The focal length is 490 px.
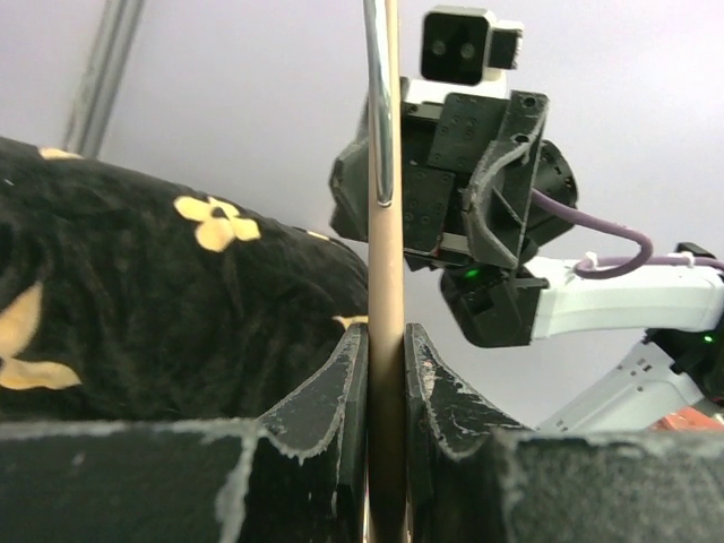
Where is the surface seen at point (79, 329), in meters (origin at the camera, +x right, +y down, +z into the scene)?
(-0.246, 0.051, 0.443)

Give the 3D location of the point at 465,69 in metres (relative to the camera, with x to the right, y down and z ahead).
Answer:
(0.065, -0.127, 0.302)

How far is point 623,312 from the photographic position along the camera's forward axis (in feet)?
1.31

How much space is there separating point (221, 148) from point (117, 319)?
426 millimetres

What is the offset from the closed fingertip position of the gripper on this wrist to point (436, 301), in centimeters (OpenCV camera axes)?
(11.7, 3.1, 66.3)

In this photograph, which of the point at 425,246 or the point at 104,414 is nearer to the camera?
the point at 425,246

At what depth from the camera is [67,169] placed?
19.89 inches

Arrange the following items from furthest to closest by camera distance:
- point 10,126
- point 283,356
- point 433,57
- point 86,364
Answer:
point 10,126 > point 283,356 > point 86,364 > point 433,57

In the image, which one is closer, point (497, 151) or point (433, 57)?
point (497, 151)

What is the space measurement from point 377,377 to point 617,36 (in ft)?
2.38

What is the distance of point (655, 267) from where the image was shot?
0.41 metres

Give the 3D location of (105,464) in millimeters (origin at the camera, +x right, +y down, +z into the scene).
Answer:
(-17, 13, 34)

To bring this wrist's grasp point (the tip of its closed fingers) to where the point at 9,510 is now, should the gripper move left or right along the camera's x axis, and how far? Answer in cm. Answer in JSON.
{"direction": "left", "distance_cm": 3.1}

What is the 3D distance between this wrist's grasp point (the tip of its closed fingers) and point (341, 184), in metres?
0.09

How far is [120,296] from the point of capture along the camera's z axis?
0.46m

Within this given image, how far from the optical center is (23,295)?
0.42m

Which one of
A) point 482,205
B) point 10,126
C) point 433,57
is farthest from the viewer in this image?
point 10,126

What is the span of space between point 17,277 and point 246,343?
0.672ft

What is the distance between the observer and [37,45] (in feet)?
2.25

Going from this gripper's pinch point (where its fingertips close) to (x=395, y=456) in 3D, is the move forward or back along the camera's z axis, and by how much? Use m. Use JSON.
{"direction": "back", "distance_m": 0.025}

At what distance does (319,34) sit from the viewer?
0.73 meters

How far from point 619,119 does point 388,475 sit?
2.381ft

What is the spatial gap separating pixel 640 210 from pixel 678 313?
0.37 meters

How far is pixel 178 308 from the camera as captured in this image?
488mm

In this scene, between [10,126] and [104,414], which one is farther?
[10,126]

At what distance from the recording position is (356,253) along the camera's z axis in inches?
31.11

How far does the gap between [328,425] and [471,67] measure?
28.1 cm
